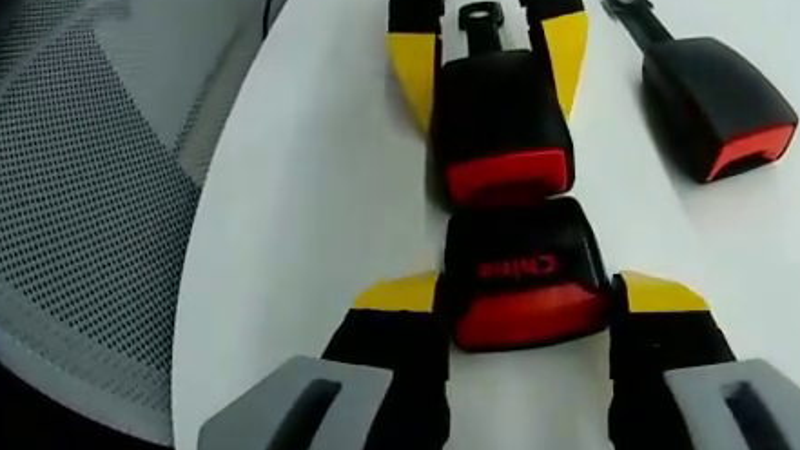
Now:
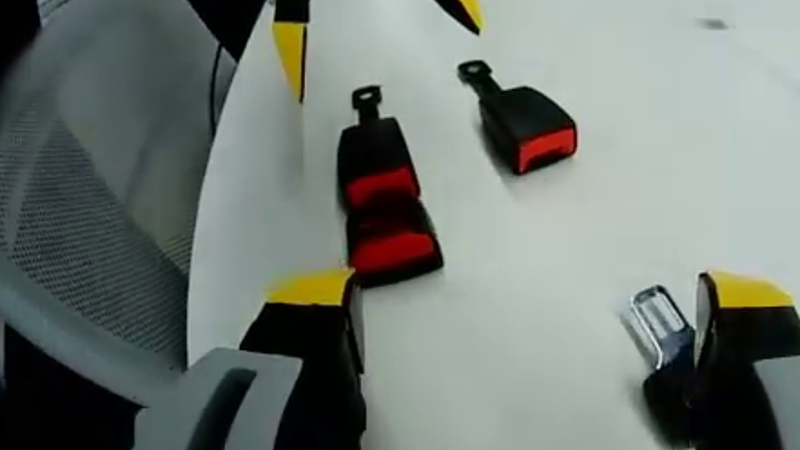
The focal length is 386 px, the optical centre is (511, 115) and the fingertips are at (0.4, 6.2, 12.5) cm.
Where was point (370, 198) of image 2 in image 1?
[491, 189]
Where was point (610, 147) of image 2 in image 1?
out of view
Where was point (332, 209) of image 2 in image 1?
[417, 172]
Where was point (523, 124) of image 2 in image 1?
[724, 111]
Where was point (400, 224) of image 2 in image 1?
[552, 267]
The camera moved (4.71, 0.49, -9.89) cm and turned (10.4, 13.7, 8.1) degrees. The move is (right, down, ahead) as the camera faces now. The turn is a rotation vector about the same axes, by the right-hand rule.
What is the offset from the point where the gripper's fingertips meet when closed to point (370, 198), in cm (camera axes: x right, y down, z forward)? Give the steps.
Same point in image 1: (491, 189)
Lens distortion: small
With the camera's turn undone = (491, 189) rotated by (-10.4, -13.7, -8.1) degrees = (409, 279)
Shift in y = 279 - 198 = 81 px
Pixels from centre = 279 - 115 = 164 px
Depth = (focal length * move down - pixels from centre * move ahead) / shift = (386 * 0.49 - 164 * (-9.89)) / 81 = (189.14 - (-1621.96)) / 81 = 1811.1 / 81 = 22.4 cm
Right of the camera ≈ -8.7 cm
Down from the camera ≈ 5.1 cm
Offset = (right, down, depth) - fingertips = (-8.7, 5.1, 22.4) - (0.4, 6.2, 12.5) = (-9.1, -1.1, 9.9) cm
Between the fingers? no
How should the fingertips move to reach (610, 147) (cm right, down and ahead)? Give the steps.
Same point in image 1: out of view, so can't triangulate
Estimated depth ≈ 27.8 cm
Right of the camera ≈ 7.3 cm
Down from the camera ≈ 2.4 cm
Offset = (right, down, depth) - fingertips = (7.3, 2.4, 27.8) - (0.4, 6.2, 12.5) = (6.9, -3.8, 15.3) cm
Between the fingers? no
